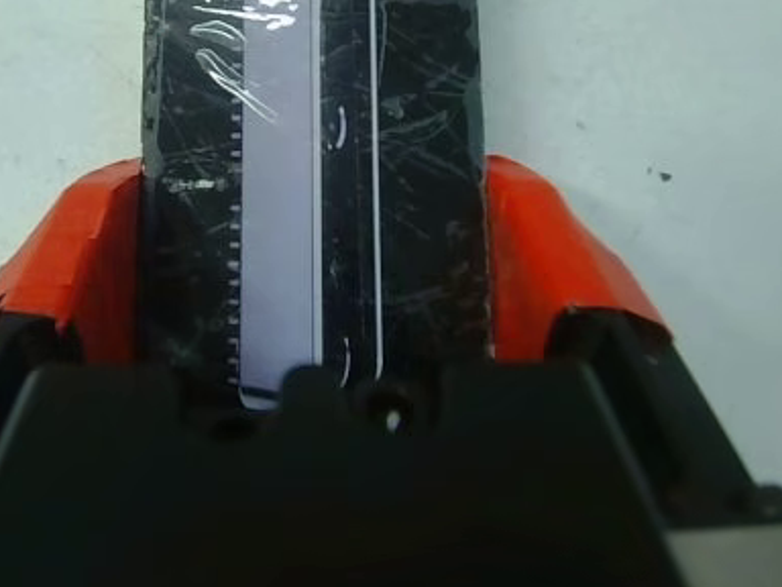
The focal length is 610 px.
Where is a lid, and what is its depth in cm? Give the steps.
Pixel: (308, 88)
Edges: (145, 110), (477, 96)
Size in the image = √((477 − 145)² + (110 − 96)²) = 332 px
Real size ≈ 5.7 cm
Depth = focal length × real size / size in the image = 610 × 5.7 / 332 = 10.5 cm
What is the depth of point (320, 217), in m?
0.10
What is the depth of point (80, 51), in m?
0.13
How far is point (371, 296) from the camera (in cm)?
9.8
